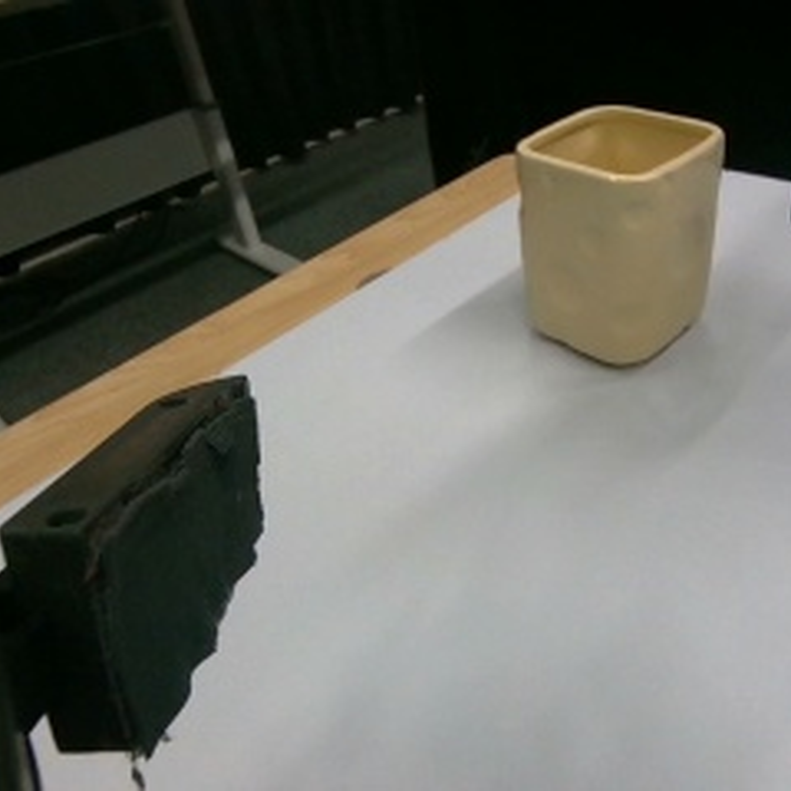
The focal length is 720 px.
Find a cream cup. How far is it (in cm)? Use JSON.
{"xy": [624, 232], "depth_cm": 33.3}
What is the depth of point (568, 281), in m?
0.371
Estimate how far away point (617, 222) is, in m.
0.331
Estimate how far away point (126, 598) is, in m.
0.064
